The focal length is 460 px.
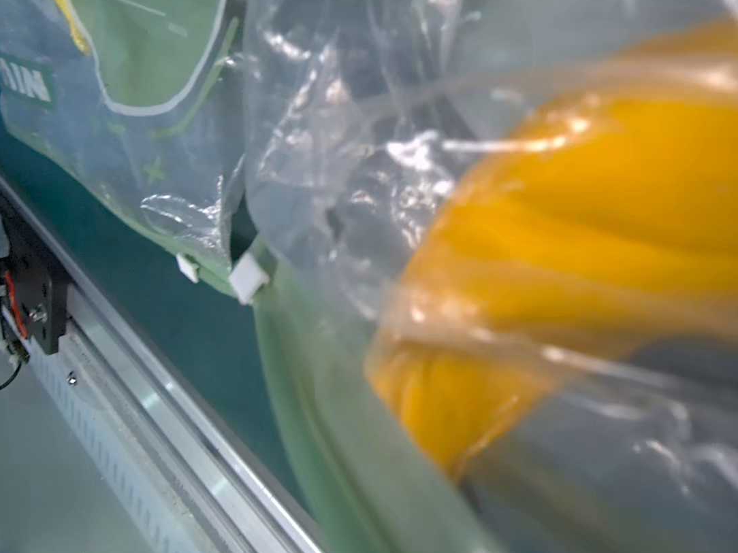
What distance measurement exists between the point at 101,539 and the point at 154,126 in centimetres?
33.3

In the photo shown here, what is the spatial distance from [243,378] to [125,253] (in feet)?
0.366

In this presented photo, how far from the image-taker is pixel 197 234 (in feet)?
0.621

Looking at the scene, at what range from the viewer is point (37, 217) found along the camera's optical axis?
0.355 m

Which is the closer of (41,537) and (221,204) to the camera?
(221,204)

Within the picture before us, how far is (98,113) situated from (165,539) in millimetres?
242

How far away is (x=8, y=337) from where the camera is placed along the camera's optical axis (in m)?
0.436

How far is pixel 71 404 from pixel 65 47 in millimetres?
253

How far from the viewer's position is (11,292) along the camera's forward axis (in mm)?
369

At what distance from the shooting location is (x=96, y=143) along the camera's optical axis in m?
0.226

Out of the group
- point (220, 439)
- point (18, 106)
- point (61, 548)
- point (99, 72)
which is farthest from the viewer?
point (61, 548)

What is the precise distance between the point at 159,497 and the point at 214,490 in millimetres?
64

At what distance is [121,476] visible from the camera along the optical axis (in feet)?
1.124

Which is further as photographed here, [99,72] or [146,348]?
[146,348]

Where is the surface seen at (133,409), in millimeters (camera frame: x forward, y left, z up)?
(311, 145, -76)

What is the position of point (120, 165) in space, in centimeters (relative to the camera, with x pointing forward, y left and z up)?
(20.9, 10.6, 4.6)

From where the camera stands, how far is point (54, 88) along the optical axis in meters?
0.251

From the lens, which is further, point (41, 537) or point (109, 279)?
point (41, 537)

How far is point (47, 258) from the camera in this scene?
0.339m

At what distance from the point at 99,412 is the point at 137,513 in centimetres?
6.8

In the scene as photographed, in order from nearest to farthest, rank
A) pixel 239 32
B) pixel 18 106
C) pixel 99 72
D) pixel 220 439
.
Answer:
pixel 239 32 → pixel 99 72 → pixel 220 439 → pixel 18 106

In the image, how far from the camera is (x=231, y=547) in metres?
0.264

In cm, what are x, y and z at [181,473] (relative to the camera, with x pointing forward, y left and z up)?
(29.0, 10.7, -10.7)
